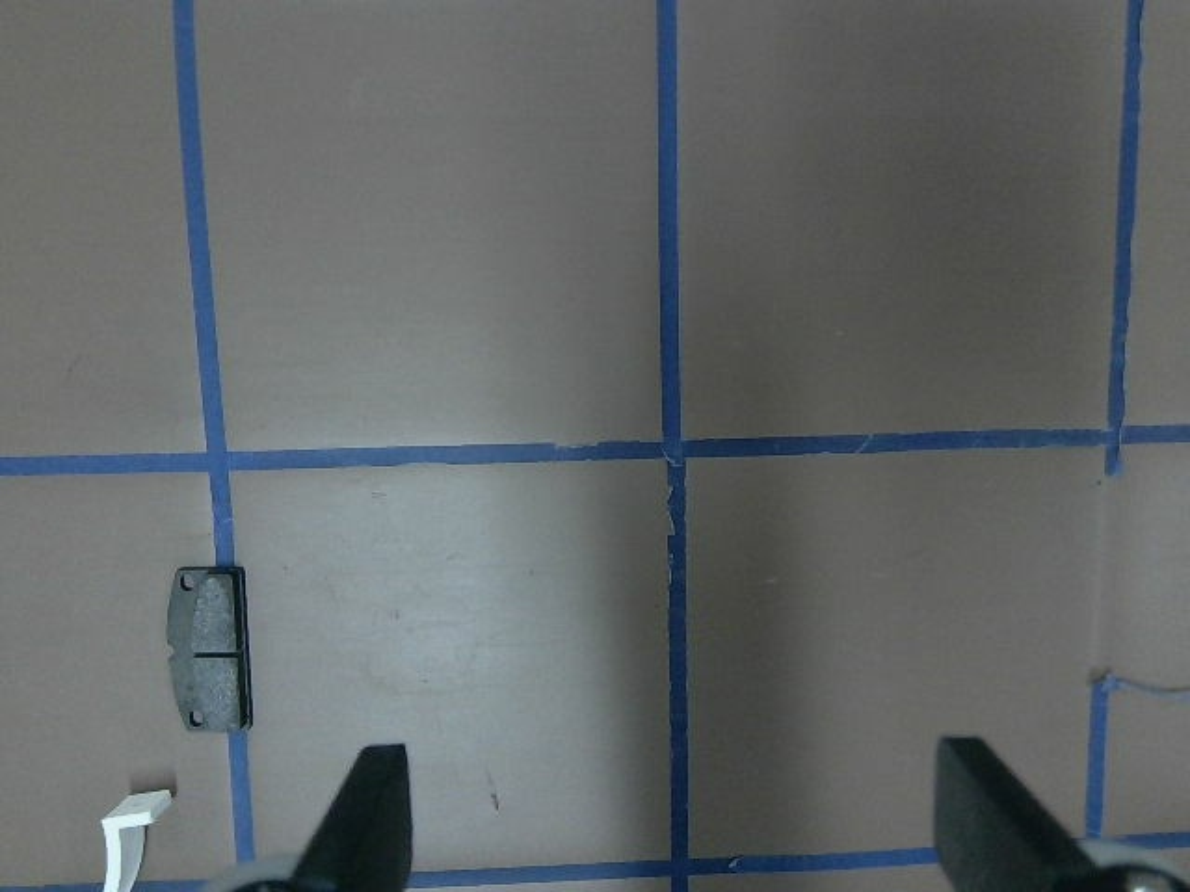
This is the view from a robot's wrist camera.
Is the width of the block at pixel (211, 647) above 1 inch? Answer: yes
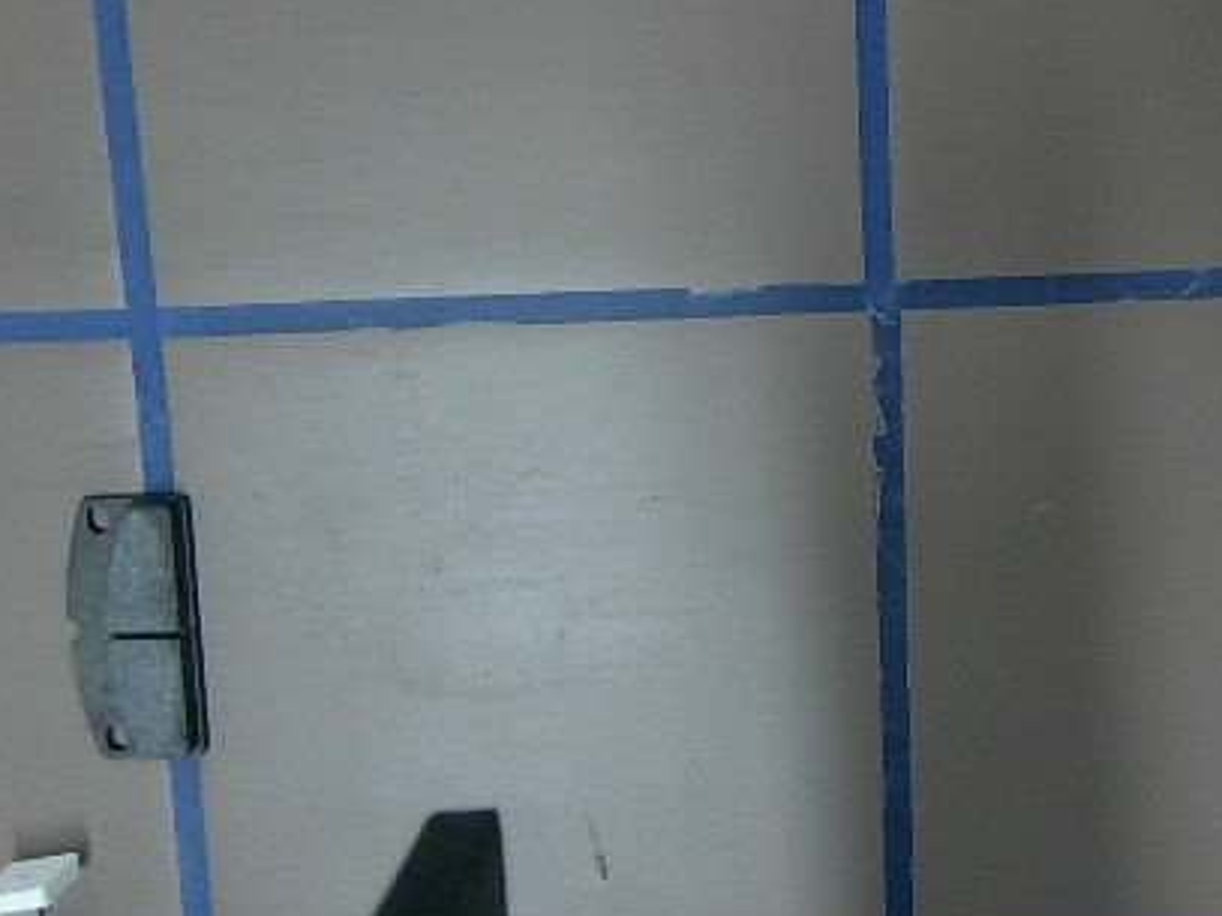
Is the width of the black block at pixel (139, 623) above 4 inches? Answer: no
